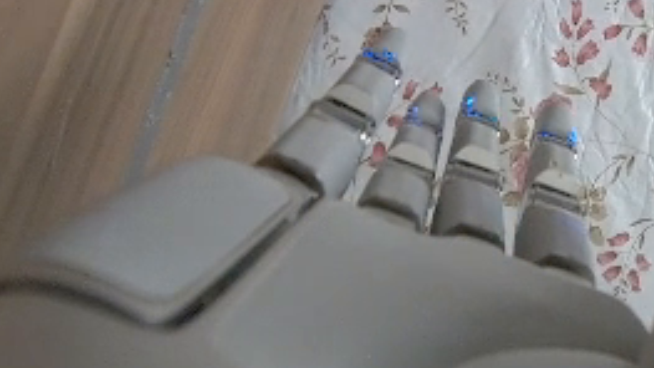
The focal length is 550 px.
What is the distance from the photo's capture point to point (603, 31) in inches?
20.10

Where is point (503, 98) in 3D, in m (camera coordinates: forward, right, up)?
(0.535, 0.178, 0.079)

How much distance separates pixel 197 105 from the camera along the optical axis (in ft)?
1.135

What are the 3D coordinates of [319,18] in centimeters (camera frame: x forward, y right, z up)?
(55.0, -0.5, 15.0)

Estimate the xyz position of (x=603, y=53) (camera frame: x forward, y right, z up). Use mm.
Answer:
(514, 283, 123)

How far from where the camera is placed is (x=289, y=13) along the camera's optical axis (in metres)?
0.446

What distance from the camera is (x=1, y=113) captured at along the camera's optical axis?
198 mm

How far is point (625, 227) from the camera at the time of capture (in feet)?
1.760

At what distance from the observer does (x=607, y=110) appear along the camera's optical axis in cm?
52.2

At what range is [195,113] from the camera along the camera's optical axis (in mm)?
347

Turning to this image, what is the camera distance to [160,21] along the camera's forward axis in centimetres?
26.6

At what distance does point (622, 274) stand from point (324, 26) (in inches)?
15.49

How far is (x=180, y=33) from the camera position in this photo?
289 millimetres
